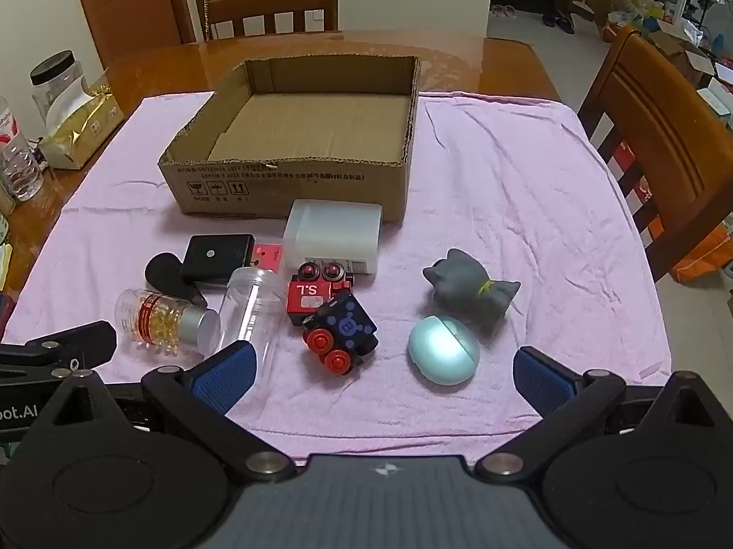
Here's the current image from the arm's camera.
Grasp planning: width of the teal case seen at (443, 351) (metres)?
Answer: 0.059 m
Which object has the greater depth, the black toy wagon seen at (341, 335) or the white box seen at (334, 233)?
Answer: the white box
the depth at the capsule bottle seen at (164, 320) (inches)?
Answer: 11.3 in
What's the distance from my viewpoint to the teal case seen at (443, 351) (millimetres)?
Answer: 296 mm
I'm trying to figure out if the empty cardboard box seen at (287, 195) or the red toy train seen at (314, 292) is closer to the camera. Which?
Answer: the red toy train
